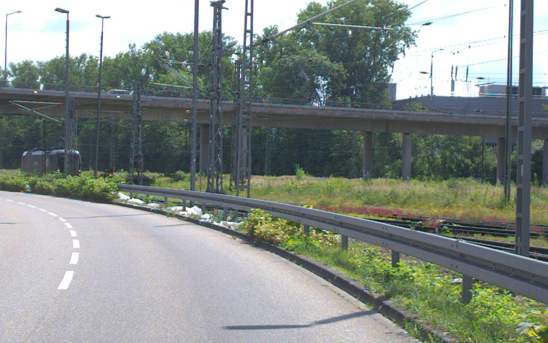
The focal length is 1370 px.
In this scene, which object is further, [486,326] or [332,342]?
[332,342]

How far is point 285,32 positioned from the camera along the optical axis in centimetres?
4030

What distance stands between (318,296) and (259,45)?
79.8ft

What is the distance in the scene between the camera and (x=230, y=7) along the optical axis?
71.8 metres

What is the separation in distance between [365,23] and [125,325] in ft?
94.2

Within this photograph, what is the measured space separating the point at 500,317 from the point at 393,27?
29.9 meters

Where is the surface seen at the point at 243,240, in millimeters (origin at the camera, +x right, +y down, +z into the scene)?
(-633, 1409, 28109)

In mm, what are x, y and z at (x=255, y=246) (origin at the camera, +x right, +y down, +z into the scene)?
(-352, 1410, 25965)

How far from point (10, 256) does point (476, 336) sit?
44.7 ft

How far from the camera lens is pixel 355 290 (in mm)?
17084

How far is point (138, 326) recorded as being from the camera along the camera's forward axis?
43.8ft

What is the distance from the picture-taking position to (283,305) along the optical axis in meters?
15.3

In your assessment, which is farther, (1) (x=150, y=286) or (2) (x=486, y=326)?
(1) (x=150, y=286)

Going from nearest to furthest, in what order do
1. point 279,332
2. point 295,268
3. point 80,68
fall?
point 279,332, point 295,268, point 80,68

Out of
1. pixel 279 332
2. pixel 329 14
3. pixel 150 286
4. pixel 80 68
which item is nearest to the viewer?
pixel 279 332

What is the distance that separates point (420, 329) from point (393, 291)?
290 centimetres

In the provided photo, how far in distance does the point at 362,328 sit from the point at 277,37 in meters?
27.7

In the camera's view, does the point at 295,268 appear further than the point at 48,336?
Yes

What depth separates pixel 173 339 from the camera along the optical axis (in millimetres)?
12336

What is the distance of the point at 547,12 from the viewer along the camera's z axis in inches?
742

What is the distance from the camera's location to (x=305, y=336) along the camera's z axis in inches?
496

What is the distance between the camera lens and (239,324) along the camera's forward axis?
13.5 metres

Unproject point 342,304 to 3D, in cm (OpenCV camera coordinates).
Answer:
(77, 148, 1543)
